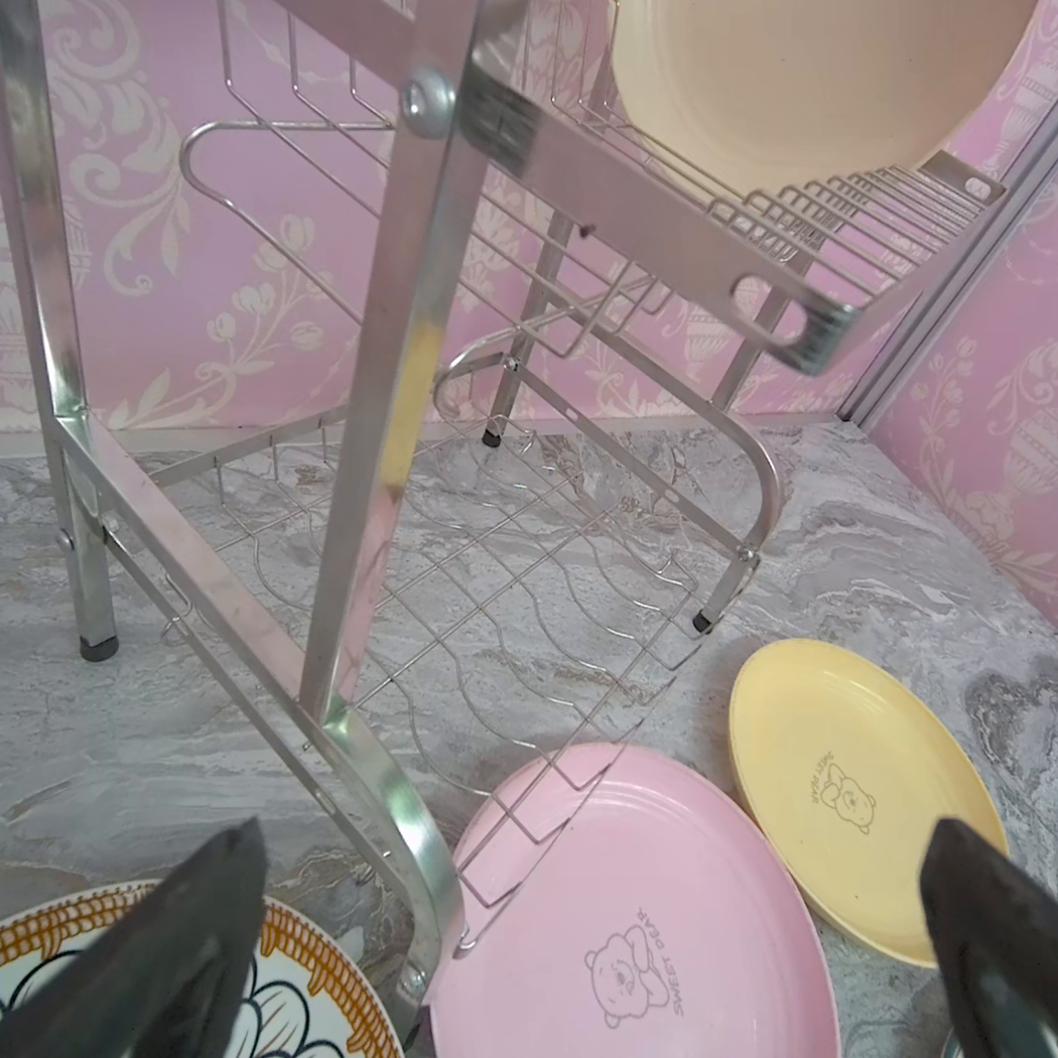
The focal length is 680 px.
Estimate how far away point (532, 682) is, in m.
0.435
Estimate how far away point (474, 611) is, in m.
0.451
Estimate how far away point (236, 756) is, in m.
0.339
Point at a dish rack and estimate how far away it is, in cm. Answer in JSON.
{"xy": [442, 584], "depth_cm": 46.1}
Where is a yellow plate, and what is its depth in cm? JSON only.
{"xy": [852, 769], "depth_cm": 47.7}
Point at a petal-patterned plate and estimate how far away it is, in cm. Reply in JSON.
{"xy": [314, 1033], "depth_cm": 26.0}
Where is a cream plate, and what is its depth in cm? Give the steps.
Position in the image: (825, 9)
Endpoints: (615, 35), (1023, 35)
Span in the image = 1023 - 615 = 408 px
Physical span ≈ 16.1 cm
Distance from the camera = focal length * physical span / span in the image = 680 * 16.1 / 408 = 26.8 cm
